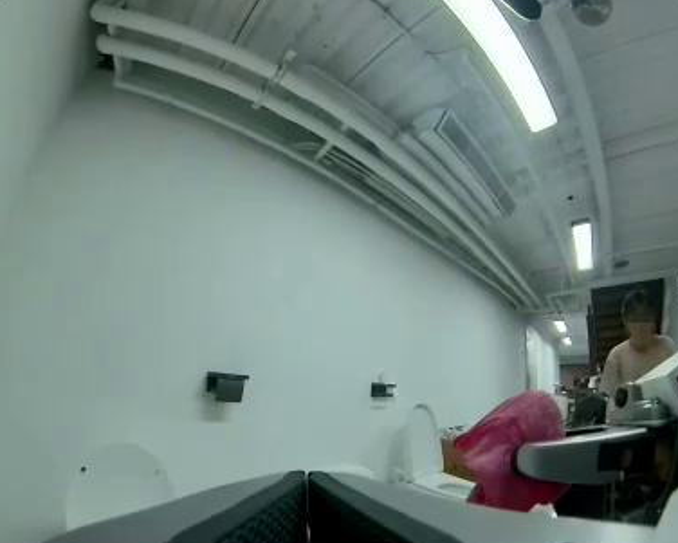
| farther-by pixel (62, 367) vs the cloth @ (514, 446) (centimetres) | 55 |
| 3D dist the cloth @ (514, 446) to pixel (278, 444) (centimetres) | 137 |
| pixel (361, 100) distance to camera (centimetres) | 172 |
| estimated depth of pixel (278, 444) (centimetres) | 120 |
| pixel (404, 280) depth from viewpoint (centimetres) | 231 |
